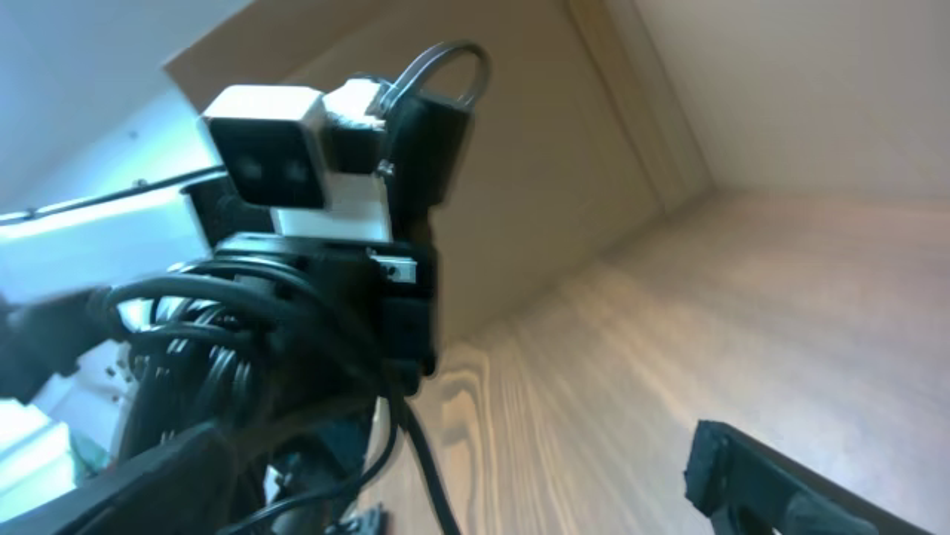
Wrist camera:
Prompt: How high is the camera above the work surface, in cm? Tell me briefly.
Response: The camera is at 34.7cm.

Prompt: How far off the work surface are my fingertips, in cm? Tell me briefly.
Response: The drop is 29.5cm.

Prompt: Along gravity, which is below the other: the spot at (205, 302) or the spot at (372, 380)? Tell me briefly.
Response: It's the spot at (372, 380).

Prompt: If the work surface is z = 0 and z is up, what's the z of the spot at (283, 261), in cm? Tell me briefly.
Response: It's 34.0cm up.

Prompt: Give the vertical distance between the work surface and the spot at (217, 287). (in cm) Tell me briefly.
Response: Its height is 34.6cm.

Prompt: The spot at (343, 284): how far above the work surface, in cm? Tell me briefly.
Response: It's 32.1cm up.

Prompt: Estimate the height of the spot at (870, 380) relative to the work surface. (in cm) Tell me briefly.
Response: It's 0.0cm up.

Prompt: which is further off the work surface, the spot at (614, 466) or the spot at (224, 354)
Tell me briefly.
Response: It's the spot at (224, 354).

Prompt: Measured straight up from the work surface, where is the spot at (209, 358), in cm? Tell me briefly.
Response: Its height is 32.8cm.

